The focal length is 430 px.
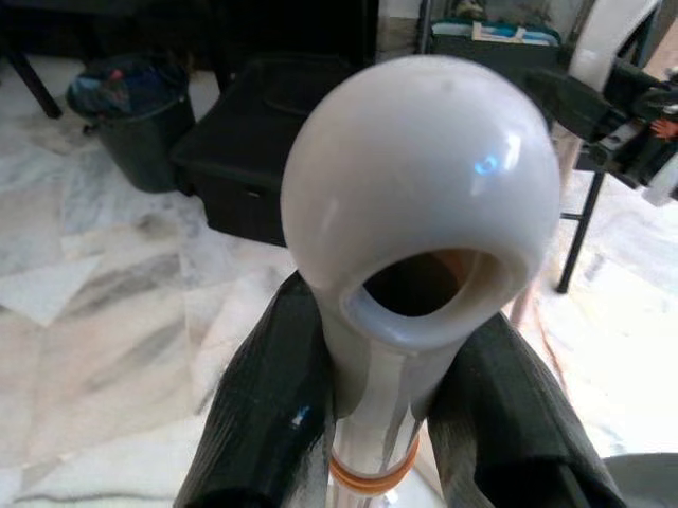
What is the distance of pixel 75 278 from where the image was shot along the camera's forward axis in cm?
102.6

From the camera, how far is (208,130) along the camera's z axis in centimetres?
97.3

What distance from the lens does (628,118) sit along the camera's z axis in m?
0.255

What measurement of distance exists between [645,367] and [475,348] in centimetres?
107.1

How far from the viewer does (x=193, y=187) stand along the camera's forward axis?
1.152 metres

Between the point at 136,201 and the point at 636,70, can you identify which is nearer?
the point at 636,70

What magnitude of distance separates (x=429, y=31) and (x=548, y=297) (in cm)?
64.5

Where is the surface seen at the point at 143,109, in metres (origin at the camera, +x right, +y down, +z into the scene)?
(-0.456, -0.326, 0.981)

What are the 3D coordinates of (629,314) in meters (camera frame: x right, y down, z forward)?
(0.651, 0.142, 0.987)

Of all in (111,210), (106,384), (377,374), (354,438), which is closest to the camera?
(377,374)

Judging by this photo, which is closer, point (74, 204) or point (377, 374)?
point (377, 374)

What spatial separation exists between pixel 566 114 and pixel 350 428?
0.287 m

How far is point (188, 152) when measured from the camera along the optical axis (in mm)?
928

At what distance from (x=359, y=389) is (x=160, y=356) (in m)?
0.958

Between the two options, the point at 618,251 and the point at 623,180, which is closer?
the point at 623,180

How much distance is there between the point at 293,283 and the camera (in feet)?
0.259

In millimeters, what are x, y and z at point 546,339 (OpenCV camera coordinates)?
(445, 191, 953)

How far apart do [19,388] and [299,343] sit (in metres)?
1.081

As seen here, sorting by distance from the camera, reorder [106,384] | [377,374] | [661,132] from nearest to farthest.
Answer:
[377,374], [661,132], [106,384]

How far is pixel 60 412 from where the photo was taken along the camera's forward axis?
0.857 metres

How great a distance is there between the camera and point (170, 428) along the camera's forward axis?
0.840 metres

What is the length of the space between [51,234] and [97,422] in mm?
529

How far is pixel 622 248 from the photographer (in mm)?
1096
